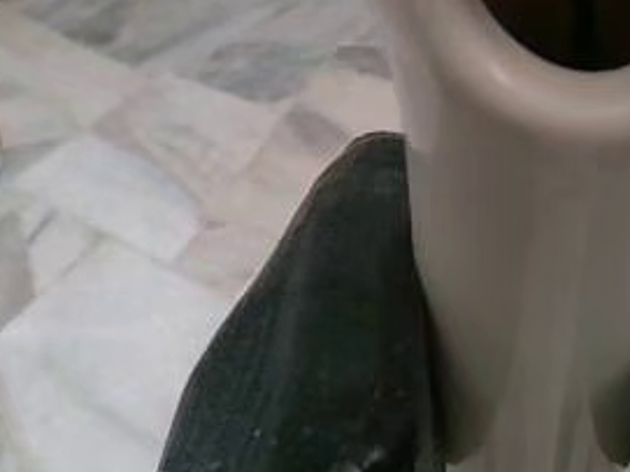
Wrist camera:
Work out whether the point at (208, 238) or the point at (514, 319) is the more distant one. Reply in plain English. From the camera's viewpoint, the farther of the point at (208, 238) and the point at (514, 319) is the point at (208, 238).
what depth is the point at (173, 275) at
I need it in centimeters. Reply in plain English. From the lens, the point at (173, 275) is about 121.4 centimetres away.
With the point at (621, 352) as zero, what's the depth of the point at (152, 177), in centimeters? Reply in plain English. The range offset of the point at (152, 177) beyond the point at (621, 352) is 128.8 centimetres.
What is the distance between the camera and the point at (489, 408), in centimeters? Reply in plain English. The point at (489, 408) sits 7.2 centimetres from the camera.
